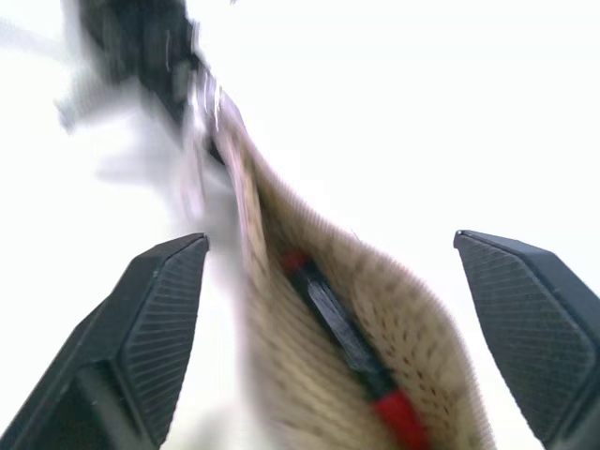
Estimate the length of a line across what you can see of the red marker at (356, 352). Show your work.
True size ≈ 1.3 cm
Endpoints: (346, 360), (370, 344)
Size in the image = √((370 − 346)² + (360 − 344)²) = 29 px
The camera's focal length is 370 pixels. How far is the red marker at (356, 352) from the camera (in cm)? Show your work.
Distance = focal length × true size / size in the image = 370 × 1.3 / 29 = 16.6 cm
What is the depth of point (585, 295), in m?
0.065
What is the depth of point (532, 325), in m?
0.069
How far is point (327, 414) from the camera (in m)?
0.157
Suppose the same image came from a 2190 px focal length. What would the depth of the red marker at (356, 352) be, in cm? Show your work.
Distance = focal length × true size / size in the image = 2190 × 1.3 / 29 = 98.2 cm
